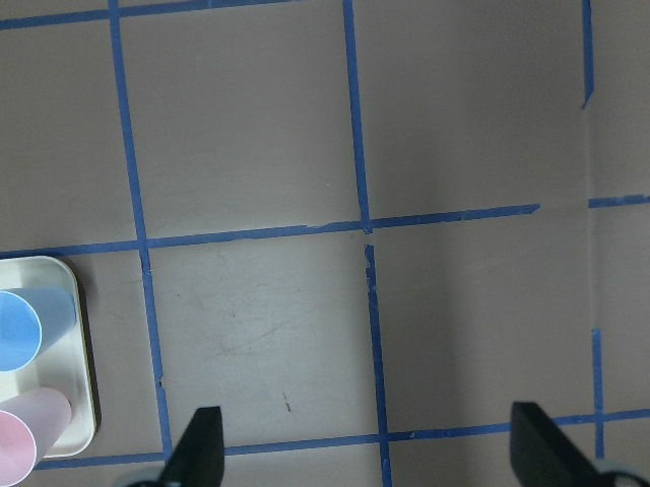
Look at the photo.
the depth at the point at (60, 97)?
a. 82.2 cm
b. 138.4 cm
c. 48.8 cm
c. 48.8 cm
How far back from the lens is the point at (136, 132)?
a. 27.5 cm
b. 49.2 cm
b. 49.2 cm
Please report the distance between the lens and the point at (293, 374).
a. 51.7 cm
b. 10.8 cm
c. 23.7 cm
a. 51.7 cm
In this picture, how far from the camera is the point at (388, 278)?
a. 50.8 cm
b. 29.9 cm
a. 50.8 cm
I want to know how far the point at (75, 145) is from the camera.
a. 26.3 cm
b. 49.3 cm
b. 49.3 cm
